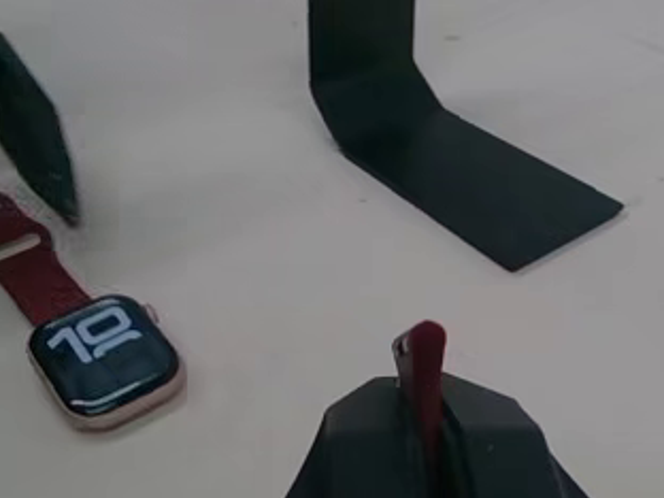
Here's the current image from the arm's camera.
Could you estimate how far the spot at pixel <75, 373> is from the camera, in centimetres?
Roughly 22.7 centimetres

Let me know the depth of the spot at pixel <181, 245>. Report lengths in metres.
Roughly 0.290 metres

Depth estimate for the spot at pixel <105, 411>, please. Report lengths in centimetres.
Roughly 22.0 centimetres

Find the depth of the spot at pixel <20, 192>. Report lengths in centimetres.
Roughly 31.9 centimetres

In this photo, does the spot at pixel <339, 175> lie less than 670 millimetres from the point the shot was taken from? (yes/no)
Yes

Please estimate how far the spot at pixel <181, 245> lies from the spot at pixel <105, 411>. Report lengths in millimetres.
Roughly 84 millimetres

